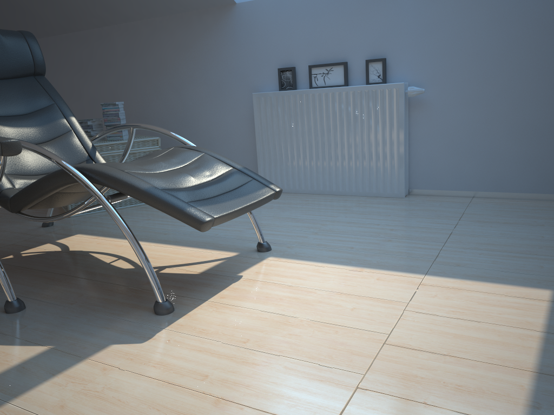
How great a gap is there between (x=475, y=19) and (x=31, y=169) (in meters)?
2.78

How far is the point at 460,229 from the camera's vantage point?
2590 millimetres

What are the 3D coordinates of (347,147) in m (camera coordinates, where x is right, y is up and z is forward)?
(0.52, 0.44, 3.53)

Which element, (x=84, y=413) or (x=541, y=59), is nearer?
(x=84, y=413)

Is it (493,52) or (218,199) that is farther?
(493,52)

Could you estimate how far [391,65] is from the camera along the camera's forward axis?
3359mm

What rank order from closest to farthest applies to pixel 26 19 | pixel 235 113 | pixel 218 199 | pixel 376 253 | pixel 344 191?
pixel 218 199, pixel 376 253, pixel 344 191, pixel 235 113, pixel 26 19

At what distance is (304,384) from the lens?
1309 mm

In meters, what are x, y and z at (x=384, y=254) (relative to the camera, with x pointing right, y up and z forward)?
(0.51, -0.23, 2.28)

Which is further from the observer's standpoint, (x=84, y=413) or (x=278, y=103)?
(x=278, y=103)

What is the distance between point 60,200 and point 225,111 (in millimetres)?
2053

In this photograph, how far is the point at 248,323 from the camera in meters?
1.68

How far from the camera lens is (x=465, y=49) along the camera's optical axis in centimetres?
311

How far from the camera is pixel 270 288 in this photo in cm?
197

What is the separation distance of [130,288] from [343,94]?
6.92 ft

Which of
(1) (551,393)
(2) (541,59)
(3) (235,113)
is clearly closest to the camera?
(1) (551,393)

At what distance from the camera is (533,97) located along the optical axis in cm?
299

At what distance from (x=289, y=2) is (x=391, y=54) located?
0.89 metres

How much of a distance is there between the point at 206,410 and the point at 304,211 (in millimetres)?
2082

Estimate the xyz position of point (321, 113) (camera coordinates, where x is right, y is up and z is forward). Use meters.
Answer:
(0.33, 0.70, 3.56)

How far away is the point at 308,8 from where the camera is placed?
355 centimetres

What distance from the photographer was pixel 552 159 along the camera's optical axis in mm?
3023

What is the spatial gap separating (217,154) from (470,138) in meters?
1.81
